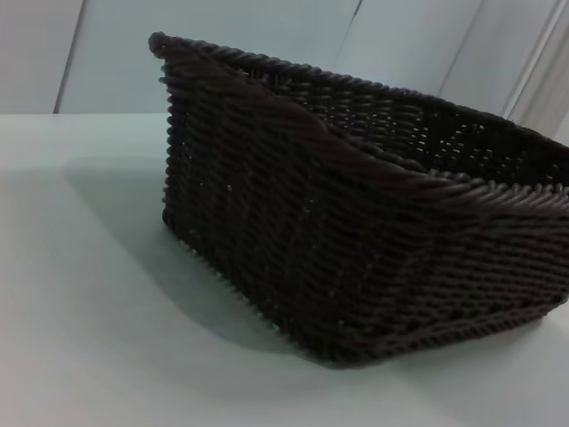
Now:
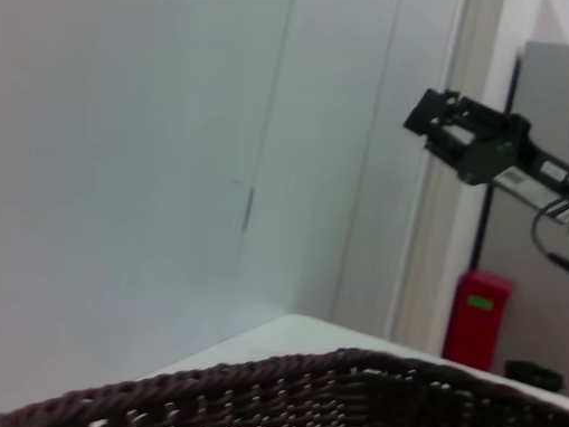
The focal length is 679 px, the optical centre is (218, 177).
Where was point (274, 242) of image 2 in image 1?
[380, 38]
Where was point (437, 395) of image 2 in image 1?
[475, 131]
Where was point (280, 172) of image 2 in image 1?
out of view
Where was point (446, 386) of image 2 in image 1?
[481, 126]
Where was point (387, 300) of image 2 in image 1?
hidden
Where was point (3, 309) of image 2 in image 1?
[156, 17]
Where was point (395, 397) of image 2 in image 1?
[438, 131]
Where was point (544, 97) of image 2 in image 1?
out of view
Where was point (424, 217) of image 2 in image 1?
[552, 77]
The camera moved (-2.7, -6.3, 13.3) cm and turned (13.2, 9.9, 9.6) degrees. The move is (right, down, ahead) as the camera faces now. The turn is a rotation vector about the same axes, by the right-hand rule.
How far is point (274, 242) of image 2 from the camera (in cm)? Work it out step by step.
Match in image 1: (380, 38)
Lens distortion: small
Corrected for the turn = (380, 38) rotated by (-13.2, -9.9, -9.6) degrees = (246, 183)
Parallax in y = 183 - 242 = -59 px
Pixels from centre = 183 - 177 = 6 px
Depth = (focal length · move down - pixels from centre · move ahead) / parallax = (679 · (-6.3) - 6 · 13.3) / (-59) = (-4277.7 - 79.8) / (-59) = -4357.5 / (-59) = 73.9 cm
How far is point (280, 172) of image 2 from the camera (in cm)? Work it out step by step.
Match in image 1: out of view, so can't triangulate
Estimated depth ≈ 72.2 cm
